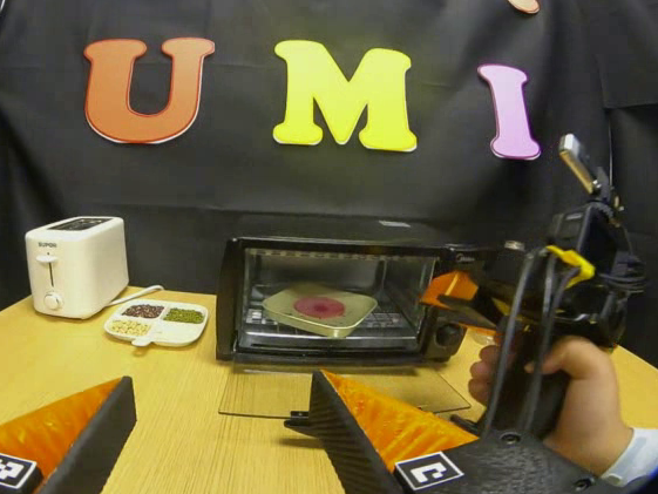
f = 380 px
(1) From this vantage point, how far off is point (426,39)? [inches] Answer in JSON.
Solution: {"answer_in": 31.4}
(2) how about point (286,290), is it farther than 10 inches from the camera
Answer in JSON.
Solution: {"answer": true}
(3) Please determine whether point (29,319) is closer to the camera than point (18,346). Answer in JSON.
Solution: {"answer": false}
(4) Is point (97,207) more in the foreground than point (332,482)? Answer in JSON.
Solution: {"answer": false}
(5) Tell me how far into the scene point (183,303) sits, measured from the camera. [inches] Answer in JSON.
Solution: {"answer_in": 25.6}
